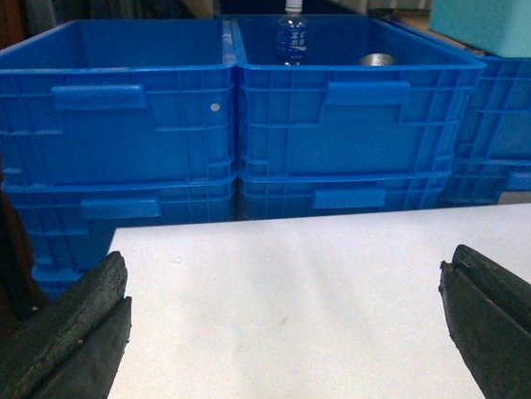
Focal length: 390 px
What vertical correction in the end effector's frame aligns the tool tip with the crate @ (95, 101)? Down 7.5 centimeters
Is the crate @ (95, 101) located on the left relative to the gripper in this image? Yes
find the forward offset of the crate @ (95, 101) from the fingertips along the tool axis 34.5 centimeters
